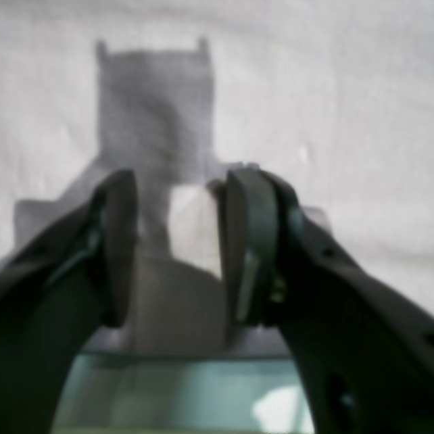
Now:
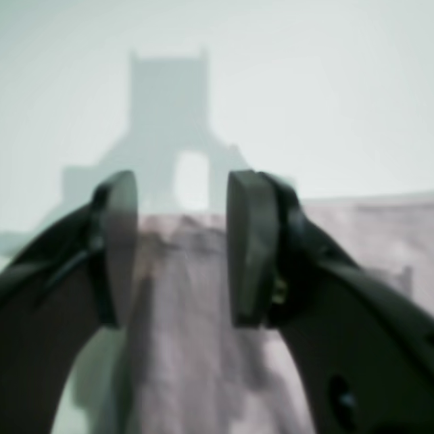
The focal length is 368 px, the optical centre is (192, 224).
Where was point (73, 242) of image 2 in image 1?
on the gripper
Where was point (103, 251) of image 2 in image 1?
on the gripper
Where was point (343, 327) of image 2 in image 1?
on the gripper
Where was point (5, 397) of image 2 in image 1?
on the gripper
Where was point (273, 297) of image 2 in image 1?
on the gripper
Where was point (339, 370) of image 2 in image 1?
on the gripper
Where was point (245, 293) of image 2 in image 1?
on the gripper
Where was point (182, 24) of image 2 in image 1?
out of view
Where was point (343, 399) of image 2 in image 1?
on the gripper
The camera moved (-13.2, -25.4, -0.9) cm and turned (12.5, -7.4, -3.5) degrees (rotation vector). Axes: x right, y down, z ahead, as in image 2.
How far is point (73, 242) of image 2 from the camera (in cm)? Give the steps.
Match in image 1: it moves with the camera, so can't triangulate
Estimated depth ≈ 8.7 cm
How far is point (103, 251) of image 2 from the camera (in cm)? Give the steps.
Match in image 1: it moves with the camera, so can't triangulate
Estimated depth ≈ 8.9 cm
